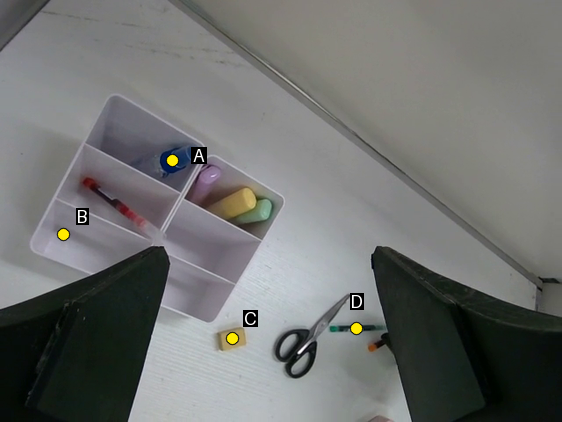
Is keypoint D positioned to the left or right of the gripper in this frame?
right
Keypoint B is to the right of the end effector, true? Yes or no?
no
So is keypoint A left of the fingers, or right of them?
left
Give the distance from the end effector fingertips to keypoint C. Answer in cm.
32.5
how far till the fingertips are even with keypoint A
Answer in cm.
17.5
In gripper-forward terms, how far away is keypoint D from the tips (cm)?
12.1
